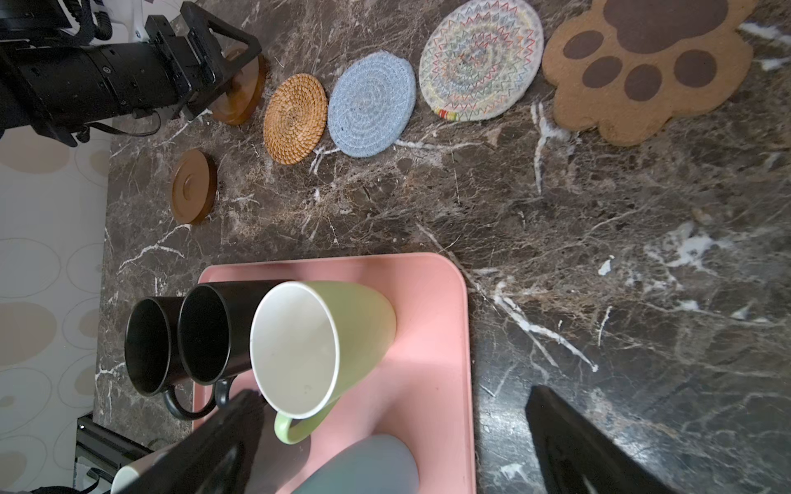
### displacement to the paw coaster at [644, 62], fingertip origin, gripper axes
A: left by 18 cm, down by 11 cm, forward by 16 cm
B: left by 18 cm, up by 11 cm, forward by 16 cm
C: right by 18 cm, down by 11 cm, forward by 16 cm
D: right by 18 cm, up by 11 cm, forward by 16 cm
D

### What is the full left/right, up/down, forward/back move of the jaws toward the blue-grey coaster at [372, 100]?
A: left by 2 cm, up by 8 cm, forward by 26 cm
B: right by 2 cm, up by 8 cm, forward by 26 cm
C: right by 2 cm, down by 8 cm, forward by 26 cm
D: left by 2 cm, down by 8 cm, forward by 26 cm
A

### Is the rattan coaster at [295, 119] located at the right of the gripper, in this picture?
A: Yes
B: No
B

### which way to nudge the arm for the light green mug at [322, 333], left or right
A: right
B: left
B

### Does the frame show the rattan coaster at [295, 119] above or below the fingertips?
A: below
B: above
B

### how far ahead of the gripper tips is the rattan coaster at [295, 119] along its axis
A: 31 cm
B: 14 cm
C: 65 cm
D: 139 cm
A

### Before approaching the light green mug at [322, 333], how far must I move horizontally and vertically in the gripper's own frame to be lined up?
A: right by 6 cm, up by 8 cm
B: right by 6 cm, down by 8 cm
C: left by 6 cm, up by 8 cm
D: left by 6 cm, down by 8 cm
D

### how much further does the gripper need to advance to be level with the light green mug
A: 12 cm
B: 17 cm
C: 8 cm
A

